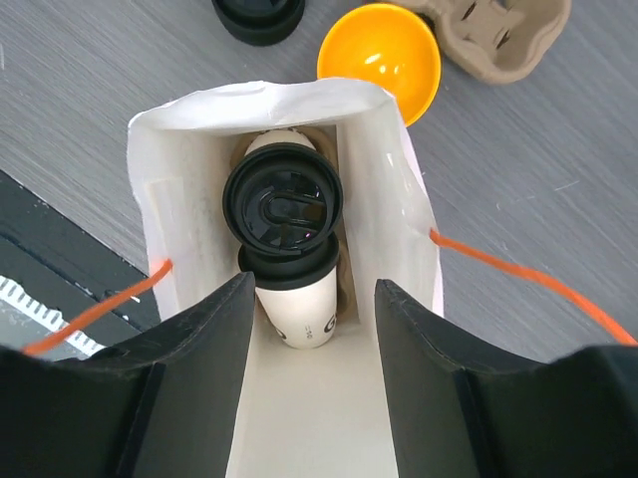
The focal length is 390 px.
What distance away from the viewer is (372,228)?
0.991 feet

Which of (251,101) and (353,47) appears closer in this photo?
(251,101)

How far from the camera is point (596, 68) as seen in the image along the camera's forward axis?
1.348ft

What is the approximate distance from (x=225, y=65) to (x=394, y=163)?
28.3cm

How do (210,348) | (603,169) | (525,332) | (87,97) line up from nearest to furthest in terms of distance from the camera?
(210,348) < (87,97) < (603,169) < (525,332)

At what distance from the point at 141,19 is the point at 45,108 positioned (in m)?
0.14

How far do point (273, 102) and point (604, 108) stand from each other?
0.42m

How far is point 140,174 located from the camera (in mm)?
163

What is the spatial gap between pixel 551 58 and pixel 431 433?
0.46m

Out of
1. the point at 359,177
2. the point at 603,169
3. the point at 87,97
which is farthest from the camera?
the point at 603,169

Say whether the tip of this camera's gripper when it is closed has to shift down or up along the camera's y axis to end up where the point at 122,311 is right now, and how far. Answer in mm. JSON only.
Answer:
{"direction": "down", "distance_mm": 67}

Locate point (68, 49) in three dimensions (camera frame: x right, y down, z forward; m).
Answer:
(-0.255, -0.191, 0.390)

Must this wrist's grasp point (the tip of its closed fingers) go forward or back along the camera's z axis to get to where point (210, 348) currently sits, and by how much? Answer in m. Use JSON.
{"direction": "back", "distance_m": 0.059}

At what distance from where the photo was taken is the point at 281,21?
359 millimetres

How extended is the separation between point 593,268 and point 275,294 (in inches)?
15.52

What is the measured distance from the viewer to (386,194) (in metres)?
0.23

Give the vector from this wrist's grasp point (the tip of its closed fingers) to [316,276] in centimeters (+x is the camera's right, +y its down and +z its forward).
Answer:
(0.0, 1.2, 16.1)

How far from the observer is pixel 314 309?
0.34 meters

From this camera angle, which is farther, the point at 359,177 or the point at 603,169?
the point at 603,169

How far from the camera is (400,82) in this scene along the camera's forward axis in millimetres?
377

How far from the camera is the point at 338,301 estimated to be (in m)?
0.42

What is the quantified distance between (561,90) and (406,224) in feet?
1.09

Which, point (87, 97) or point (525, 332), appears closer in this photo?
point (87, 97)

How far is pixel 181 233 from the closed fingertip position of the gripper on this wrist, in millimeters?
82

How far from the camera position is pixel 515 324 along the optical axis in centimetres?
47.8

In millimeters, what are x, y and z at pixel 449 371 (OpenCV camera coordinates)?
(21, 22, 64)

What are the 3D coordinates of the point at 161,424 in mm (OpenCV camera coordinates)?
(-26, 31, 64)
